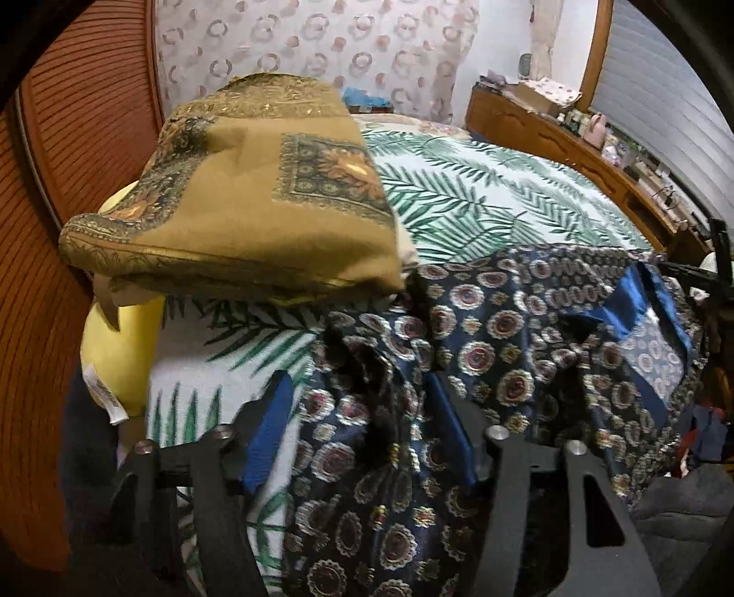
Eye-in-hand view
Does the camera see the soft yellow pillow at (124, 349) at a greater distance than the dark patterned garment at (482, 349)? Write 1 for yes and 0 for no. 1
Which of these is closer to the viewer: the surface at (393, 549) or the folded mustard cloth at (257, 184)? surface at (393, 549)
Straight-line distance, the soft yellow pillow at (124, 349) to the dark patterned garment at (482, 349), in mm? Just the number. 308
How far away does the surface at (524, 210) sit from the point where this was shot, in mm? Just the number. 248
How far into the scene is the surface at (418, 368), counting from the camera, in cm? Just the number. 12.7
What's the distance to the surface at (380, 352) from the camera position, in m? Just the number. 0.125
